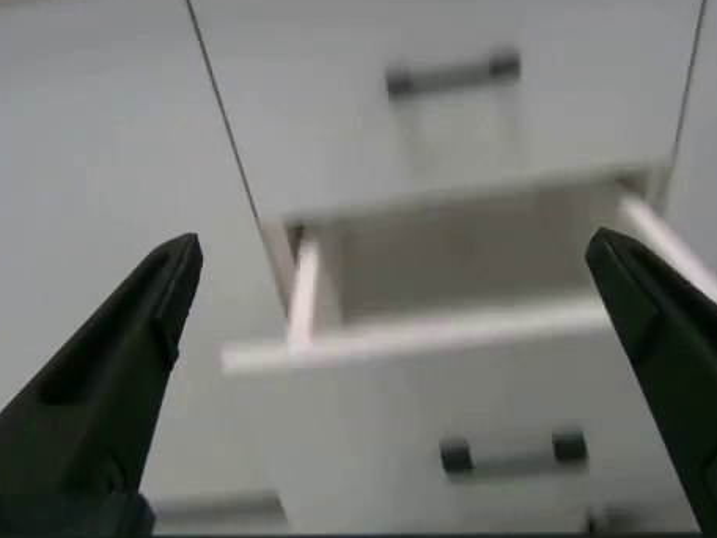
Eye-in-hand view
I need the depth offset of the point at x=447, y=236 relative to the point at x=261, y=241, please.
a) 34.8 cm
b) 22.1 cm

b

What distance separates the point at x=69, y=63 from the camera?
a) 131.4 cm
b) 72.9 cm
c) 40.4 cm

c

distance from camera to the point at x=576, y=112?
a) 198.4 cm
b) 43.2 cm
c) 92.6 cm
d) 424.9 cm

b

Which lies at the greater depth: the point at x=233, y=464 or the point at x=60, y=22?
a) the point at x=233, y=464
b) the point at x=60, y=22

a

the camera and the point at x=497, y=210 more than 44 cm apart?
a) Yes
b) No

a

